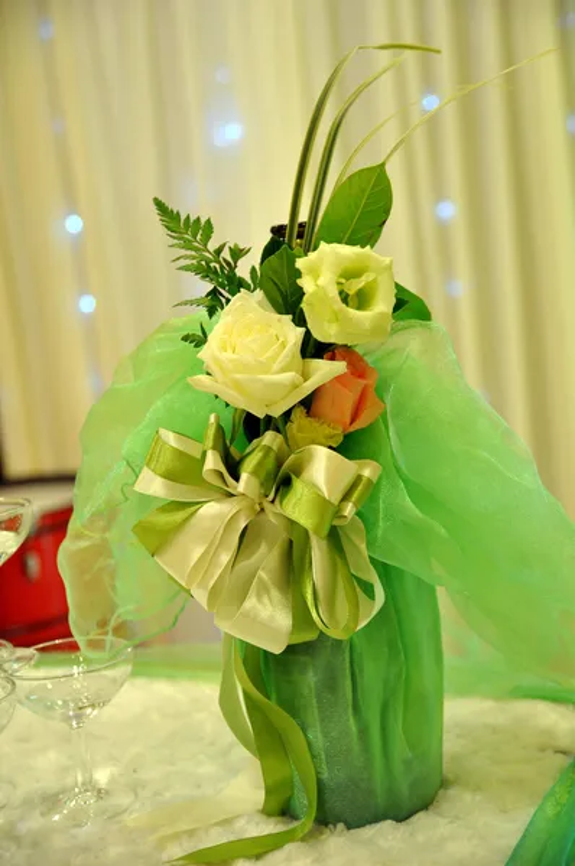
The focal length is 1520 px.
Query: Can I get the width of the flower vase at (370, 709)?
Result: 4.7 in
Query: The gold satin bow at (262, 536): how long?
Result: 7.0 in
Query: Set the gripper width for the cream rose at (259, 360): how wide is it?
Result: 2.9 in
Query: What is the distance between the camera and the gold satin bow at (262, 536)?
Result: 39.0 in
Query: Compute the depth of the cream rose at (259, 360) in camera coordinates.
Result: 37.0 in
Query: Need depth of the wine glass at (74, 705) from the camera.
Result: 42.6 in
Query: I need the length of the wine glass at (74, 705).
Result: 5.2 in
